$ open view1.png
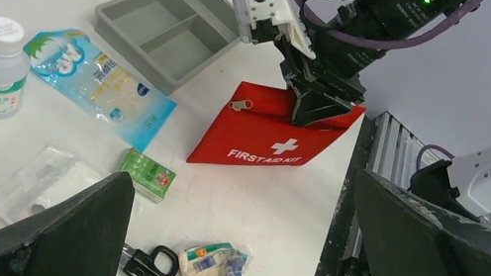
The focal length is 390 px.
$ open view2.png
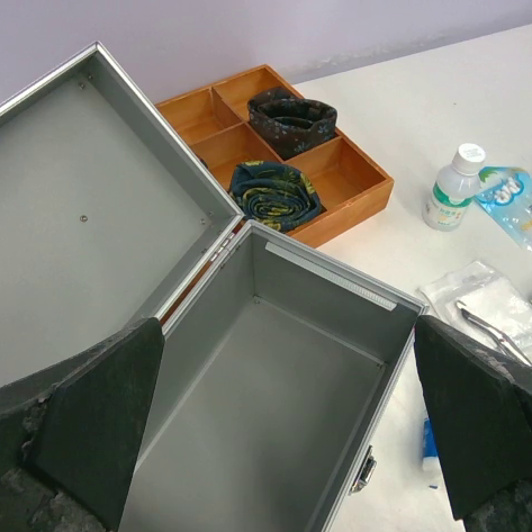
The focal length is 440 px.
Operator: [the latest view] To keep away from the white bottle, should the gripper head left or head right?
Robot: left
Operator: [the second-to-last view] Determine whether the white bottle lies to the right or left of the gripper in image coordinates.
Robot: left
